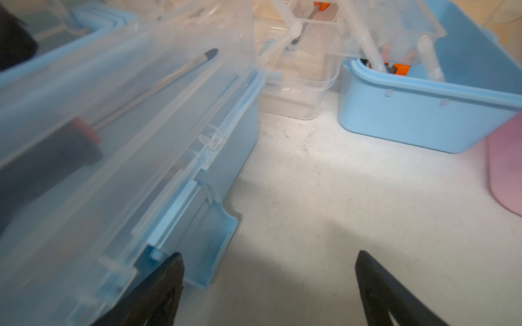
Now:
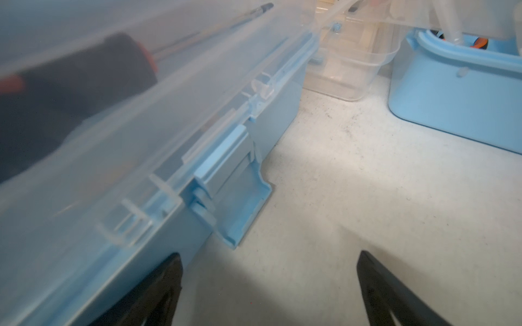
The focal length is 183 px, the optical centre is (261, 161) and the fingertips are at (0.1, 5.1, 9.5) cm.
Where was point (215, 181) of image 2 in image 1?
[171, 238]
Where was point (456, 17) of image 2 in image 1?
[376, 50]
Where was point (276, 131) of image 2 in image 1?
[235, 165]
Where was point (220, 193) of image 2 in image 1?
[180, 245]
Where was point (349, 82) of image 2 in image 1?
[303, 101]
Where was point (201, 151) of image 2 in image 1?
[151, 219]
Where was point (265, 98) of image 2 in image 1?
[214, 148]
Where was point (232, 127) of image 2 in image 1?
[183, 186]
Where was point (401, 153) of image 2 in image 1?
[352, 165]
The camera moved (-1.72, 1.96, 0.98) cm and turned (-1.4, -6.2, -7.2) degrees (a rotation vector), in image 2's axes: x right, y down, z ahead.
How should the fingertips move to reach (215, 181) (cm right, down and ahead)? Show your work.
Same point in image 1: (171, 238)
Lens distortion: small, but non-square pixels can throw off triangulation
Estimated depth ≈ 8.1 cm
Right of the camera = (x - centre x) · depth / focal length = (215 - 261) · 8.1 / 183 = -2.0 cm
Down from the camera = (y - centre y) · depth / focal length = (181 - 161) · 8.1 / 183 = 0.9 cm
Offset = (right, down, depth) - fingertips = (-2.0, 0.9, 8.1) - (0.1, 5.1, 9.5) = (-2.1, -4.2, -1.4) cm
Between the fingers? no
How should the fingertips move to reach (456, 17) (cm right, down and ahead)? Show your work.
Same point in image 1: (376, 50)
Lens distortion: small
Without the rotation = (376, 50) rotated by (1.4, 6.2, 7.2) degrees = (423, 52)
Parallax in y = 52 - 17 = 35 px
Pixels from centre = 52 - 161 = -109 px
Depth = (focal length · move down - pixels from centre · move ahead) / parallax = (183 · 1.96 - (-109) · 0.98) / 35 = (358.68 - (-106.82)) / 35 = 465.5 / 35 = 13.3 cm
Right of the camera ≈ 14.2 cm
Down from the camera ≈ -9.8 cm
Offset = (right, down, depth) - fingertips = (14.2, -9.8, 13.3) - (0.1, 5.1, 9.5) = (14.1, -14.9, 3.8) cm
Between the fingers? no
